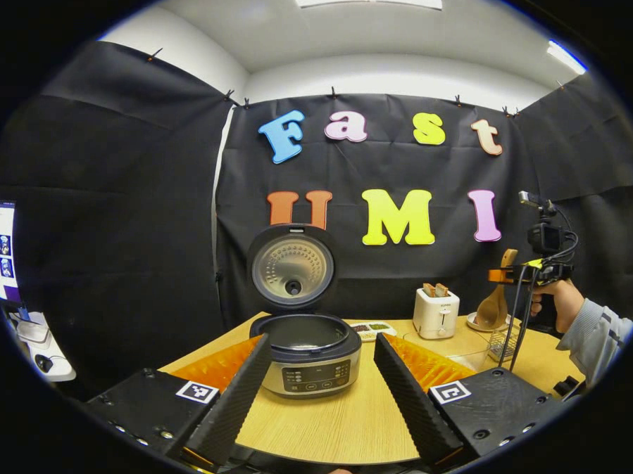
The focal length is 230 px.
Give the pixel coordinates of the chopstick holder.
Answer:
(503, 343)

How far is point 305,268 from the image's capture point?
54.1 cm

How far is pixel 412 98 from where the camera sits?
3.209ft

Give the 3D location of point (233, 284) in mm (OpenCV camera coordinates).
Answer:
(-429, 275, 1078)

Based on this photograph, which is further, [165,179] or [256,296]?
[165,179]

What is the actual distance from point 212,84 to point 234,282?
1.483 meters

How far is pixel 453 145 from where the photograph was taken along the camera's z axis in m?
0.920

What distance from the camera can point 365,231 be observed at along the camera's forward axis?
992 mm

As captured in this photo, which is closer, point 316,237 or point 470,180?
point 316,237

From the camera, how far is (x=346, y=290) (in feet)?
3.162

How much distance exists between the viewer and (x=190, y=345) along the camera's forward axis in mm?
866

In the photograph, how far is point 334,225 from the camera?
102.3 centimetres

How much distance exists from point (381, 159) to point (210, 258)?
3.370 feet

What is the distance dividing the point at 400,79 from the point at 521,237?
1.324m

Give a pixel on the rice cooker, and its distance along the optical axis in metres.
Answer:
(310, 354), 0.344 metres

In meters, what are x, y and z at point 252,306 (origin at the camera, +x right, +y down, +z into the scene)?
(-0.327, 0.399, 1.056)

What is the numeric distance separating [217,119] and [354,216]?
1.062 metres

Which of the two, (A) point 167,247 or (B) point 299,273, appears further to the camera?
(A) point 167,247

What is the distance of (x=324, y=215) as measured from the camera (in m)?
1.037
